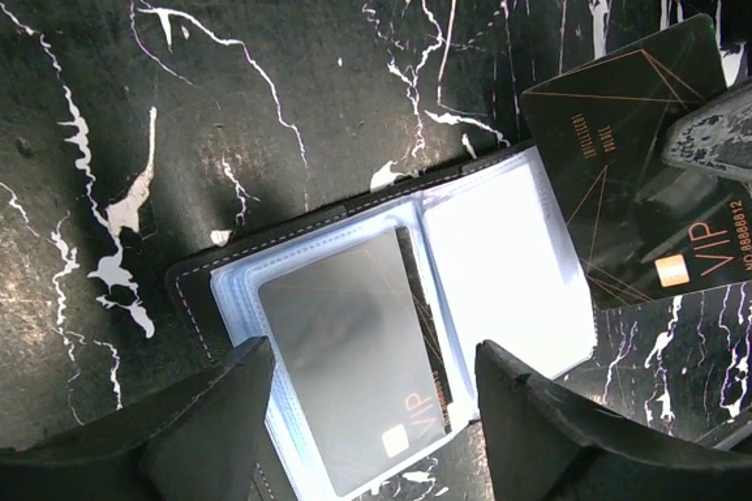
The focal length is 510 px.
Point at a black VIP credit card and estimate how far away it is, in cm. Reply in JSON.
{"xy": [657, 230], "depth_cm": 16.6}
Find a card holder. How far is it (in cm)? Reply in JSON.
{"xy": [373, 292], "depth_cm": 16.7}
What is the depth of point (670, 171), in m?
0.157
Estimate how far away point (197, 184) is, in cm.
14.5
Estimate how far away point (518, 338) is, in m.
0.201
